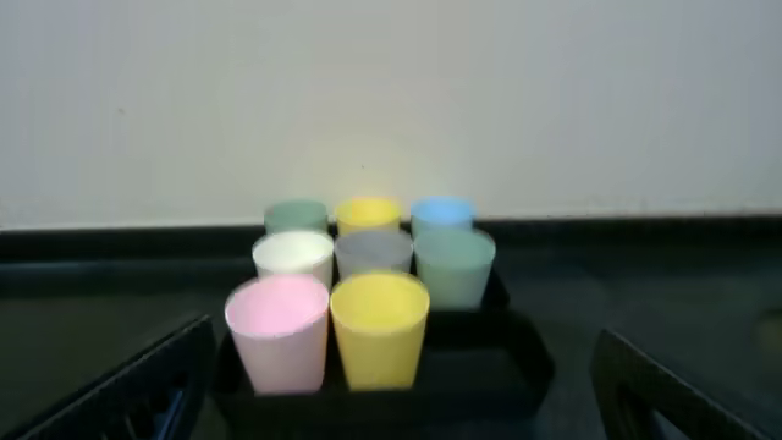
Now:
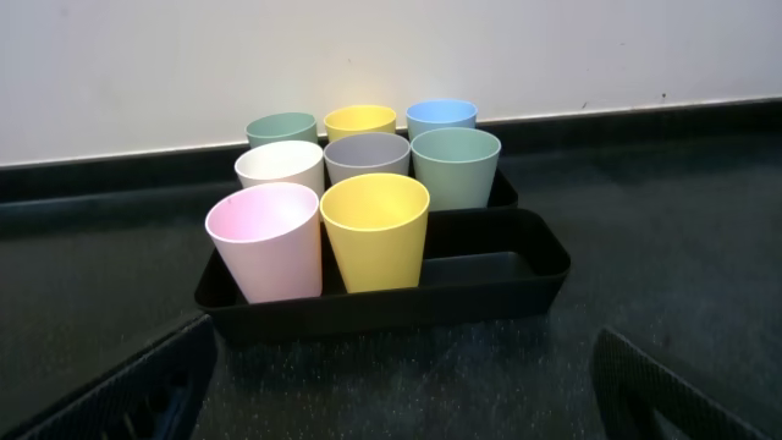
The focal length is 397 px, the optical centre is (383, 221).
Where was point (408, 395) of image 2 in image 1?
out of view
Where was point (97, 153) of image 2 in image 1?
[118, 222]
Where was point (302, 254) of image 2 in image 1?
[309, 349]
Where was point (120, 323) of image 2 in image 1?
hidden
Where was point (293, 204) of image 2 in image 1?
[306, 300]
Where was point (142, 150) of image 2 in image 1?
[160, 223]
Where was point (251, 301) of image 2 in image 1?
[257, 390]
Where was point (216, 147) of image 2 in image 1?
[231, 225]
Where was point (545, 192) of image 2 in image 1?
[535, 289]
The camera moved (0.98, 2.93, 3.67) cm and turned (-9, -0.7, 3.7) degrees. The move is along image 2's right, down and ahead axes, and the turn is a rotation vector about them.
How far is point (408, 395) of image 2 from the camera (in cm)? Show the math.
Same point in image 1: out of view, so can't triangulate
Depth ≈ 25.4 cm
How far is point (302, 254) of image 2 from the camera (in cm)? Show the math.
Same point in image 1: (309, 349)
Lens distortion: small
Corrected for the turn = (309, 349) rotated by (9, 0.7, -3.7) degrees = (323, 287)
Disparity in y = 287 - 254 = 33 px
Pixels from centre = 287 - 221 = 66 px
Depth = (focal length * move down - pixels from centre * move ahead) / disparity = (397 * 2.93 - 66 * 3.67) / 33 = (1163.21 - 242.22) / 33 = 920.99 / 33 = 27.9 cm
